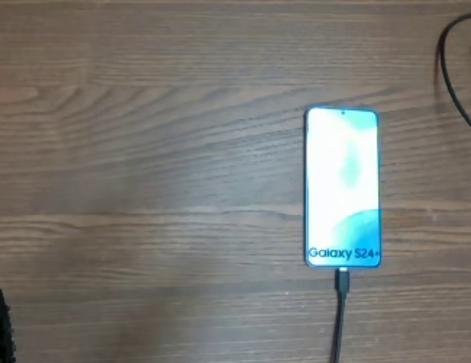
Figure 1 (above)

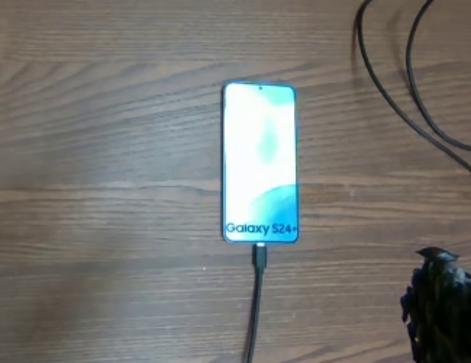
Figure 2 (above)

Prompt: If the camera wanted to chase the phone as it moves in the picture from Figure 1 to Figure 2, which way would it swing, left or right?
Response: left

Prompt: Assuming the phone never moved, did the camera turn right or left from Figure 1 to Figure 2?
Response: right

